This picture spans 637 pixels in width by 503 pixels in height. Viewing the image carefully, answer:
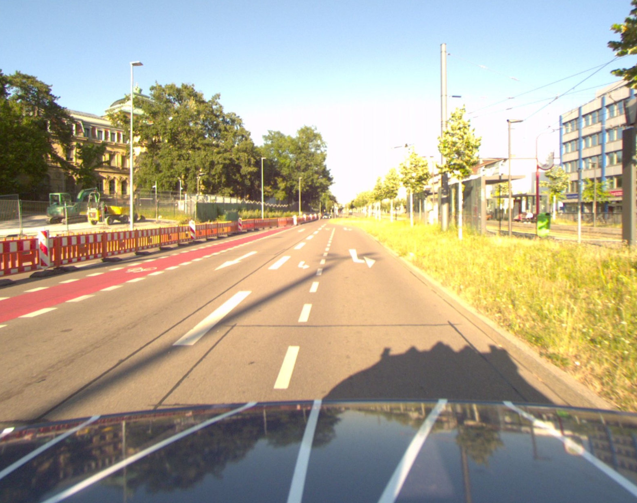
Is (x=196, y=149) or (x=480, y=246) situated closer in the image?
(x=480, y=246)

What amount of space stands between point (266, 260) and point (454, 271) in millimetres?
6739

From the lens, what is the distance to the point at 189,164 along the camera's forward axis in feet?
175

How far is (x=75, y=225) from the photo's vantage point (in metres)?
30.0

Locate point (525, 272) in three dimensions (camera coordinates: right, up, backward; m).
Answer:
(4.43, -0.43, -8.02)

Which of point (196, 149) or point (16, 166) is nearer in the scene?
point (16, 166)

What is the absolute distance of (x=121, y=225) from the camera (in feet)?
101

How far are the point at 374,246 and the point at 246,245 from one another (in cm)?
708

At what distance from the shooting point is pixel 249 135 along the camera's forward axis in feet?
195

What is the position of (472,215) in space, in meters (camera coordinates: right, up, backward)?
(7.19, 1.73, -17.14)

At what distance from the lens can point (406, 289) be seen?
7980 millimetres

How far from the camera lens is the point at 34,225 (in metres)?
29.9

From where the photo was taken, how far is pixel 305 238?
2316 centimetres

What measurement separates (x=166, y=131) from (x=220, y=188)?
11.7m

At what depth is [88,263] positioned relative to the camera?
495 inches

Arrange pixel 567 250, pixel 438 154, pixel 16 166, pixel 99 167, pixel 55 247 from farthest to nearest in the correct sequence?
pixel 99 167 > pixel 16 166 > pixel 438 154 > pixel 55 247 > pixel 567 250

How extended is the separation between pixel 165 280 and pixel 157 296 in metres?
2.01

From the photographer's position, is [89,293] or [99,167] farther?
[99,167]

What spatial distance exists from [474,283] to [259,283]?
4835 mm

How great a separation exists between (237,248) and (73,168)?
5534 cm

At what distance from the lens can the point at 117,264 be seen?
13337mm

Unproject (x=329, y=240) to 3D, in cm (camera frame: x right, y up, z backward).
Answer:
(61, 66, -2100)

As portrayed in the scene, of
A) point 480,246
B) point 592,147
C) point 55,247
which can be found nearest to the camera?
point 55,247
